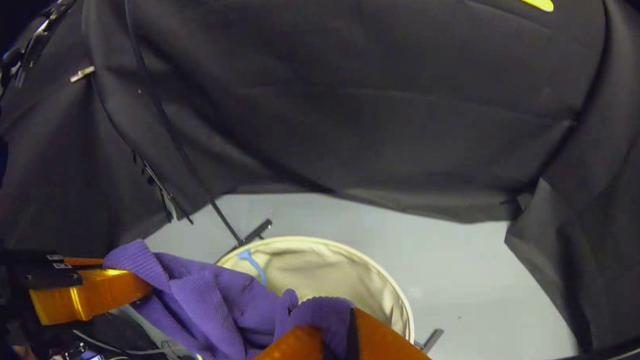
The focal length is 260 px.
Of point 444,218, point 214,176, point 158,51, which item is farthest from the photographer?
point 214,176

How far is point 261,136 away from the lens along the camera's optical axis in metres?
0.91

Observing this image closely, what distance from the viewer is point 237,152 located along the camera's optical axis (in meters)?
1.00

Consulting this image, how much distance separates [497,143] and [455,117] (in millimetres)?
207

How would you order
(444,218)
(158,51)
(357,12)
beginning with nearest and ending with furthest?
(357,12), (158,51), (444,218)

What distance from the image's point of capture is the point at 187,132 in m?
0.88

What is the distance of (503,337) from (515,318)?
10.2 cm

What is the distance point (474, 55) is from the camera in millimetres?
507

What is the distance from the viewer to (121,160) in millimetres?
885

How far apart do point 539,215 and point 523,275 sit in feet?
0.98

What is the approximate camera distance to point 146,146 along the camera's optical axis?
0.89 meters

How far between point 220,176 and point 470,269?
3.854 feet

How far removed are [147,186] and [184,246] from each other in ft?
1.28

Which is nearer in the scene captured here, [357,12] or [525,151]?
[357,12]

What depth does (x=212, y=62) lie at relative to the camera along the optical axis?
2.195 ft

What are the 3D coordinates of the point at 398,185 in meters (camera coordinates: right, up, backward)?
(0.316, -0.023, -0.990)

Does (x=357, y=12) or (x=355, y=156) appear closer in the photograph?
(x=357, y=12)

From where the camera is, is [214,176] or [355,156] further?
[214,176]

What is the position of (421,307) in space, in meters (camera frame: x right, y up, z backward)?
(0.376, -0.536, -0.782)

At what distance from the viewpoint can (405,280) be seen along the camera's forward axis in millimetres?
862

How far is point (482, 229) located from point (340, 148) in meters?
0.72

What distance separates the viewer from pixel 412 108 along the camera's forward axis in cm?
70.2

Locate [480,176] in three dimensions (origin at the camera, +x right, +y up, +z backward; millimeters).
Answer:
(627, 27, -856)
